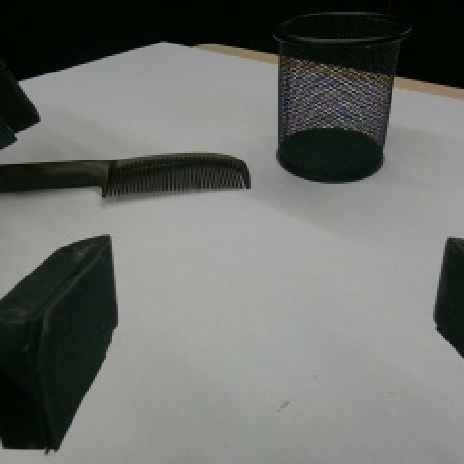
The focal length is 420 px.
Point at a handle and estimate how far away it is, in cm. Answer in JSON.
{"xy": [8, 178], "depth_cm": 30.5}
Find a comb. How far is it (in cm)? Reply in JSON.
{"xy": [198, 171], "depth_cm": 31.6}
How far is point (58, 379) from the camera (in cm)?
6.9
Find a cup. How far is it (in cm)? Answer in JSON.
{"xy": [337, 43], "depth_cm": 24.5}
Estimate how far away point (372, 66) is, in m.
0.26
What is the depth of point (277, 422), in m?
0.17
